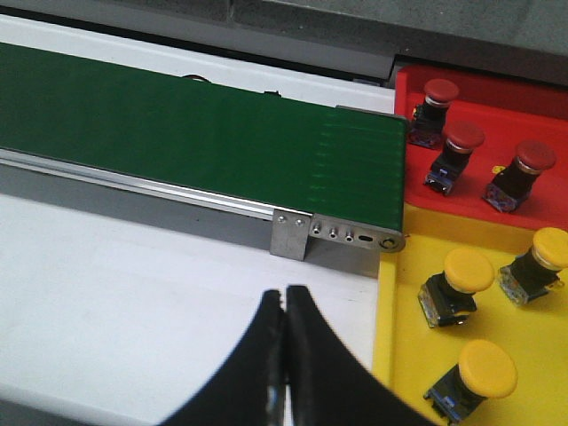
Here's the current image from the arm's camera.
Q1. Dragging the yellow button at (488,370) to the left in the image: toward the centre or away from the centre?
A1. toward the centre

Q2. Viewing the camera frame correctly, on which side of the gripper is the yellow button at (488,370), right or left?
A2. right

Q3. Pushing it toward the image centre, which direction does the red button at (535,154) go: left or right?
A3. left

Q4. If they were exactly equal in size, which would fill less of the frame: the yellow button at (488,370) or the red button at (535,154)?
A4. the red button

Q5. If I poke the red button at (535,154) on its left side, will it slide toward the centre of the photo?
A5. no

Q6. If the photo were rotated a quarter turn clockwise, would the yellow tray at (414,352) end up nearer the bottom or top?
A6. bottom

